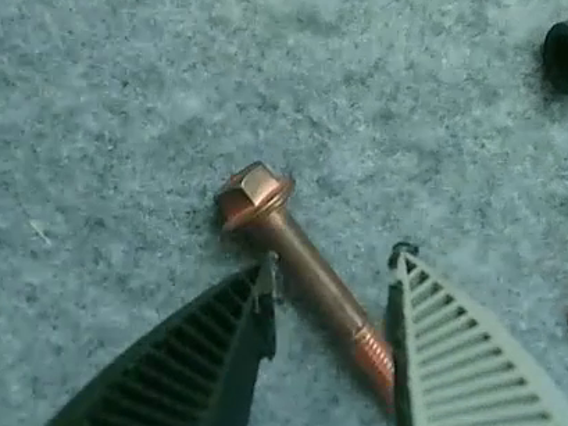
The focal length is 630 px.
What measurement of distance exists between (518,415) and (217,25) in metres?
0.108

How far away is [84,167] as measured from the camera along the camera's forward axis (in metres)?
0.145

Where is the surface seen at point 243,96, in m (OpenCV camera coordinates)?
(-0.010, -0.028, 0.150)

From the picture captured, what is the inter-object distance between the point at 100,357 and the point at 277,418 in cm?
4.4

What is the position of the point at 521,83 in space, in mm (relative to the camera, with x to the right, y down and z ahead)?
(62, -34, 160)

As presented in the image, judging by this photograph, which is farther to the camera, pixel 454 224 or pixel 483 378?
pixel 454 224

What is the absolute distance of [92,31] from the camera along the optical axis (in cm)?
14.4

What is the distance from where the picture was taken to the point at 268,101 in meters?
0.151

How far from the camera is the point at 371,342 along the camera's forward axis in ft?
0.492

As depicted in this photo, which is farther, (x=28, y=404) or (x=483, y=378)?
(x=28, y=404)

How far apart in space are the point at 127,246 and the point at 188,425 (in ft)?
0.215

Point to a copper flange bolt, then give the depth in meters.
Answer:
[300,258], 0.146 meters

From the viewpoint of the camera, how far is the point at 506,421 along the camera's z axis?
0.269ft

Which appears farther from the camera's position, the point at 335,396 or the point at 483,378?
the point at 335,396

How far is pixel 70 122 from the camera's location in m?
0.144

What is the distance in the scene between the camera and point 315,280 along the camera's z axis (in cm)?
14.7

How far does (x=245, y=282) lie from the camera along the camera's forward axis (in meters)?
0.126

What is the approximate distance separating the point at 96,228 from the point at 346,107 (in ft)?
0.217

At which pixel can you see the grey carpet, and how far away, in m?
[63, 61], 0.144 m
